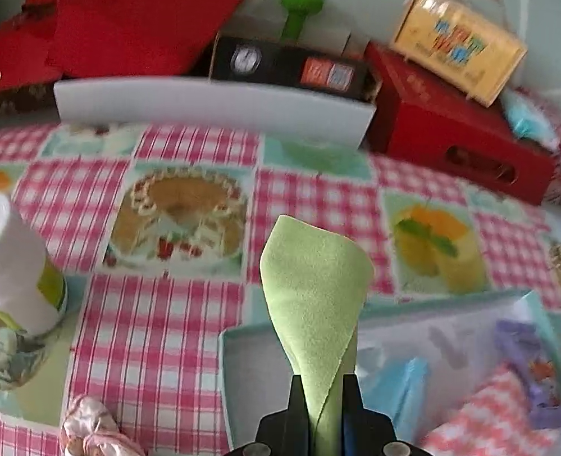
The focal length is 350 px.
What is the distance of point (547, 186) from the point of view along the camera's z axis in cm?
48.1

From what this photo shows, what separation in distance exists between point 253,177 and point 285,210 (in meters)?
0.046

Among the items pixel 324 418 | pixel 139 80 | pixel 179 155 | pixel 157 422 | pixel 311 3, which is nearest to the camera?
pixel 324 418

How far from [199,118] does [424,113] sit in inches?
11.45

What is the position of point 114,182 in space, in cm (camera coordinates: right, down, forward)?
(-15.4, -4.8, 29.4)

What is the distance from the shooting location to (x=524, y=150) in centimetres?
45.1

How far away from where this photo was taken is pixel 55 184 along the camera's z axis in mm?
283

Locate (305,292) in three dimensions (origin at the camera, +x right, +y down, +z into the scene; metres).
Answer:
(0.009, 0.024, 0.127)

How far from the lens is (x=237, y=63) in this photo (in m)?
0.355

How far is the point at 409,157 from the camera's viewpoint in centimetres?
45.6

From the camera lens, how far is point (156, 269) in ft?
0.823

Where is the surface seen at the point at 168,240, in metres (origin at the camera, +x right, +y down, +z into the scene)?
(-0.090, 0.008, 0.267)

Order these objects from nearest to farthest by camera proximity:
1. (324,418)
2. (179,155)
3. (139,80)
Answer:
1. (324,418)
2. (179,155)
3. (139,80)

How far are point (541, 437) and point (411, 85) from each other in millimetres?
474

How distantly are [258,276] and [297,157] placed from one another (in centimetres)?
14.5

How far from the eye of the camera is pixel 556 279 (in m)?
0.327

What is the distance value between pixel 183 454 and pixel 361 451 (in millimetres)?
153

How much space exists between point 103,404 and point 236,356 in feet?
0.308

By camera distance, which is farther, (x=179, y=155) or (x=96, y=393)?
(x=179, y=155)

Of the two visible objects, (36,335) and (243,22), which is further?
(243,22)

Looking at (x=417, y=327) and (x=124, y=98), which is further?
(x=124, y=98)

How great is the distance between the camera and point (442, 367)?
0.755 ft

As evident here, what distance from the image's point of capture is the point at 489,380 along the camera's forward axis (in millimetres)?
194
